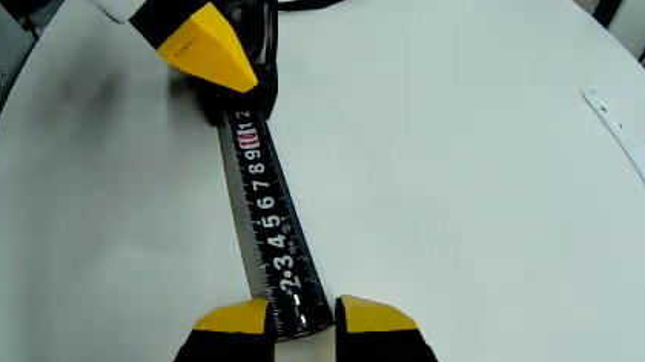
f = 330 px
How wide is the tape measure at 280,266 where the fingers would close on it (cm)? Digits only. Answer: 2.8
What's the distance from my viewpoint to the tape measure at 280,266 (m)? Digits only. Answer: 0.120
